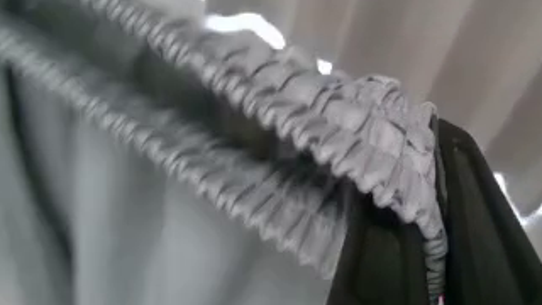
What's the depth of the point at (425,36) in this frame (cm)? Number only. 125
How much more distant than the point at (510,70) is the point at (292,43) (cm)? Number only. 36
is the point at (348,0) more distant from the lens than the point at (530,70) yes
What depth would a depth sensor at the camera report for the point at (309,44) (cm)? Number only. 149
